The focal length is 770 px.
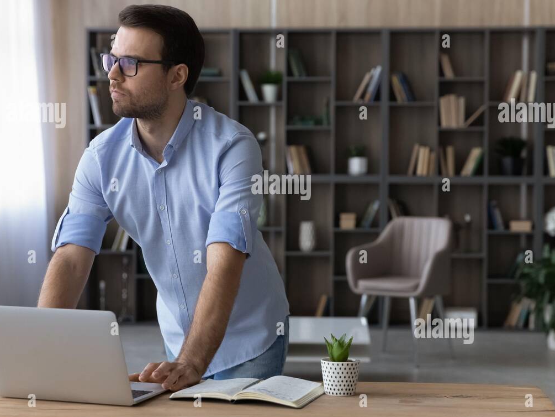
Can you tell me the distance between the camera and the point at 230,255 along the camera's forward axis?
5.55 ft

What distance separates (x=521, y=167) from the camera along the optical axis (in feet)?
20.5

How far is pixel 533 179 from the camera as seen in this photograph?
6226 millimetres

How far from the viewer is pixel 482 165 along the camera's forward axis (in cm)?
638

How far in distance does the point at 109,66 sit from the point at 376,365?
3760 millimetres

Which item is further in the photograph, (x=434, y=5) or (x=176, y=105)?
(x=434, y=5)

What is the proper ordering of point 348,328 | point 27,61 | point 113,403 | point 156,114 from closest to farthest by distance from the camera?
point 113,403 → point 156,114 → point 348,328 → point 27,61

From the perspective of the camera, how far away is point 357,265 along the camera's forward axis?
551 centimetres

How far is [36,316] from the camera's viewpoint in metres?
1.41

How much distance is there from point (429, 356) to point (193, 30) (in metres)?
4.03

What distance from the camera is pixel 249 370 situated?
1851 millimetres

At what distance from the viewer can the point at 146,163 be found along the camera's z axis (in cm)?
184

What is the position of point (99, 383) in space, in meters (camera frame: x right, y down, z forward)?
(-0.34, 0.33, 1.45)

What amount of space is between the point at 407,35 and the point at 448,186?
4.37 ft

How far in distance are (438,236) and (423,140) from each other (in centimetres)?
125

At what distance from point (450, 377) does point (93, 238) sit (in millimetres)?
3409

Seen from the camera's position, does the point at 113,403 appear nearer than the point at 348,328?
Yes

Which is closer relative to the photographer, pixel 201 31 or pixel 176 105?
pixel 176 105

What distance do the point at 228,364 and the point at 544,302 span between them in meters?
4.13

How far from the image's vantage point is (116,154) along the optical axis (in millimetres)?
1867

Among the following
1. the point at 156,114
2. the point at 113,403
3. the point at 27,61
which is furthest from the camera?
the point at 27,61

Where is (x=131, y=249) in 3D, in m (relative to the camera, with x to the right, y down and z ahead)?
(-1.25, 0.35, 6.61)

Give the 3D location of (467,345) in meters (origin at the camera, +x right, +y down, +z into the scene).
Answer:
(1.41, 1.02, 5.72)
